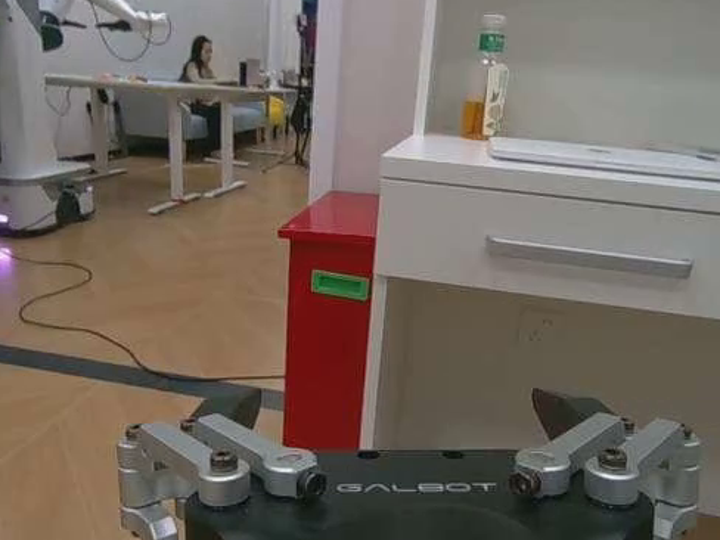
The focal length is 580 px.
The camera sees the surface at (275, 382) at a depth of 62.6 in.
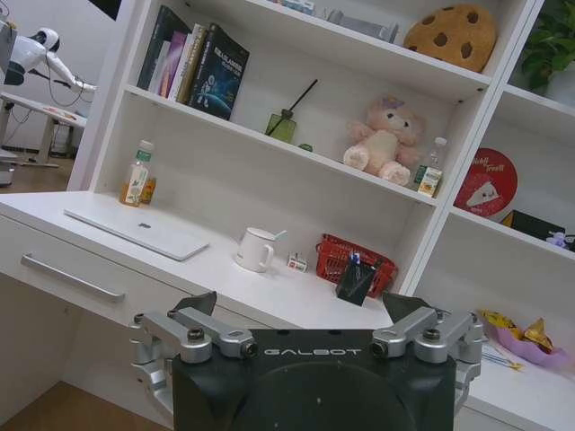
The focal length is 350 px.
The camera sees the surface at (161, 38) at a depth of 40.7 in.
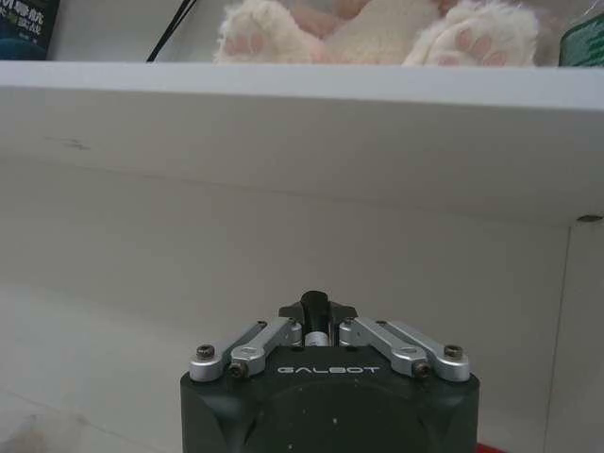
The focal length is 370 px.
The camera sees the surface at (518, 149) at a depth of 7.3 in.
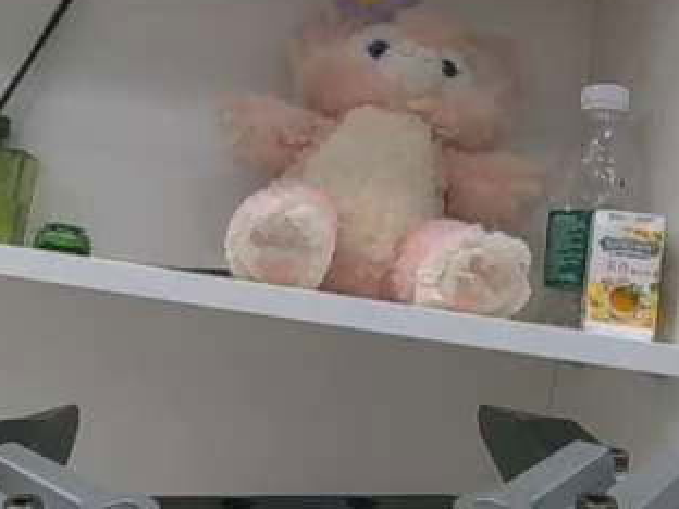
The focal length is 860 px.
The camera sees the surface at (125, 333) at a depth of 27.8 in.
